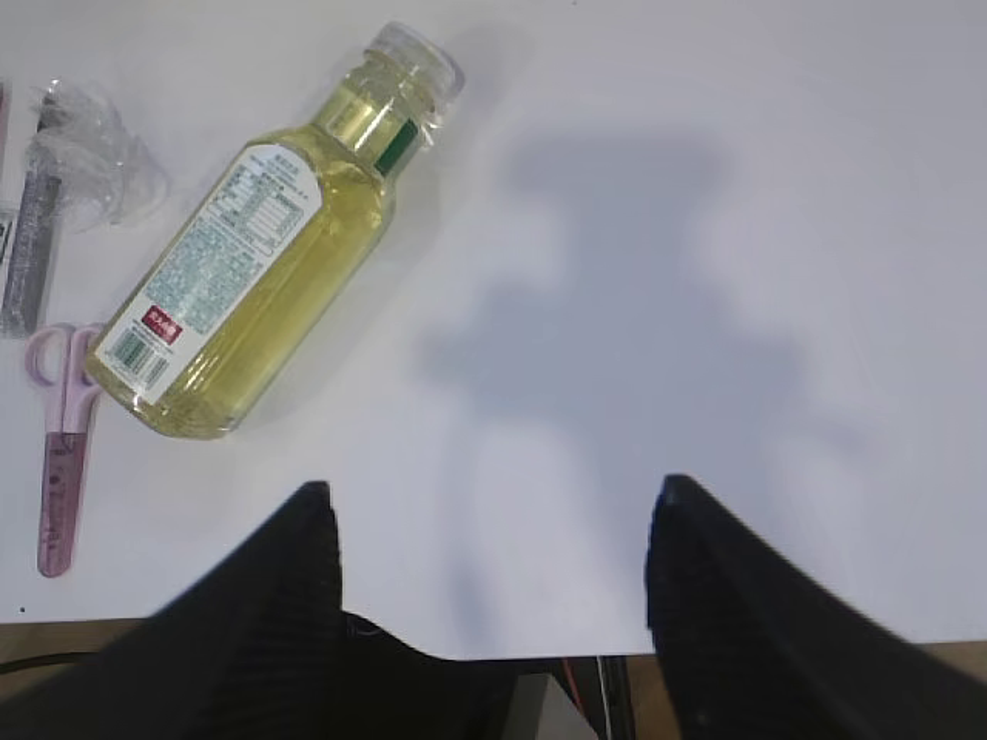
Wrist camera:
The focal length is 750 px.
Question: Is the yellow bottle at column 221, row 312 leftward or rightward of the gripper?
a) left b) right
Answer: a)

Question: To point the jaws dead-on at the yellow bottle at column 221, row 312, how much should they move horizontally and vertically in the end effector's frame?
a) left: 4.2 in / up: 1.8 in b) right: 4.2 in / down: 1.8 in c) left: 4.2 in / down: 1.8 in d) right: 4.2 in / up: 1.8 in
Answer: c)

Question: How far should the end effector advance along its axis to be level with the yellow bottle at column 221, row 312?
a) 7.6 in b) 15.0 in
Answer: a)

